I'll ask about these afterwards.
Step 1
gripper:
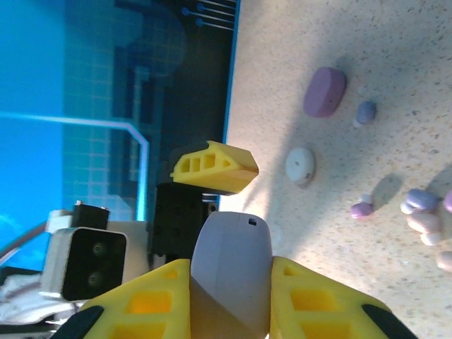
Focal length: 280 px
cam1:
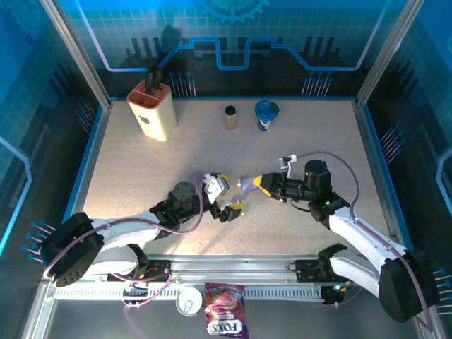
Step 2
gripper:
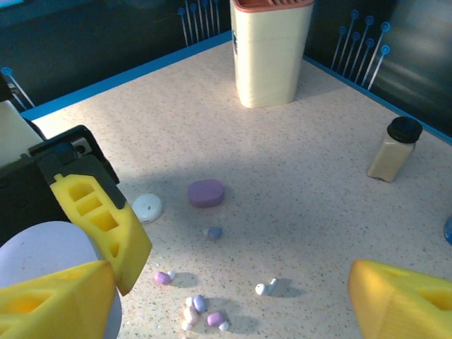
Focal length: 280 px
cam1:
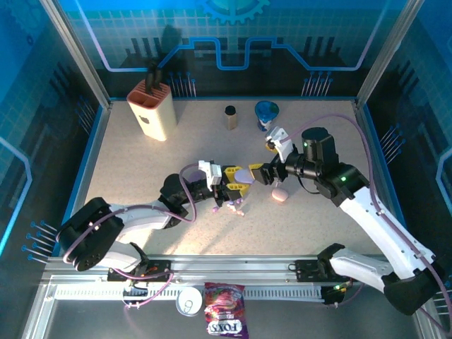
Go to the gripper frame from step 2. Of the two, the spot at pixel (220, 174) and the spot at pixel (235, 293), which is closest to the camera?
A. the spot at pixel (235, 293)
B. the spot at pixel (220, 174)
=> A. the spot at pixel (235, 293)
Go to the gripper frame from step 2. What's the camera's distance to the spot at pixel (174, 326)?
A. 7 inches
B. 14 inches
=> B. 14 inches
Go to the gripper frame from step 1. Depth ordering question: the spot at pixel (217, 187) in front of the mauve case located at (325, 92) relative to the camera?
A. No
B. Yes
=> B. Yes
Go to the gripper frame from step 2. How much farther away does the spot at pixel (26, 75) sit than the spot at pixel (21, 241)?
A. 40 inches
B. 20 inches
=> B. 20 inches
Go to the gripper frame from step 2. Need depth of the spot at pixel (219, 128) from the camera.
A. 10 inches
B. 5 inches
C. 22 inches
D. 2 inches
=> C. 22 inches
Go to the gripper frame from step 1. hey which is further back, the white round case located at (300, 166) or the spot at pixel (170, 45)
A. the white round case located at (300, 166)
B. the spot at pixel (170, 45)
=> B. the spot at pixel (170, 45)
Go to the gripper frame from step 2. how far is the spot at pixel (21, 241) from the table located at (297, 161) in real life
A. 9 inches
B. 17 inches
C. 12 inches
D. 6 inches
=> B. 17 inches
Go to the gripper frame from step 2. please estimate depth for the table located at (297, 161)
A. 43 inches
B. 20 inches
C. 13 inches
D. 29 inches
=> B. 20 inches
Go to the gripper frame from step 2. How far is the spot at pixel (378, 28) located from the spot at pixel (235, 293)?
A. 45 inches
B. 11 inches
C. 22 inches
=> C. 22 inches
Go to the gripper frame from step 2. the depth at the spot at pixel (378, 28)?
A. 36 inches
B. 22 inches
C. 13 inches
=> B. 22 inches
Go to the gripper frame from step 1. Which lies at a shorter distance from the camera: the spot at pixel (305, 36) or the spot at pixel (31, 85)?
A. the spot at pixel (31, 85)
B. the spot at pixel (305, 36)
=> B. the spot at pixel (305, 36)
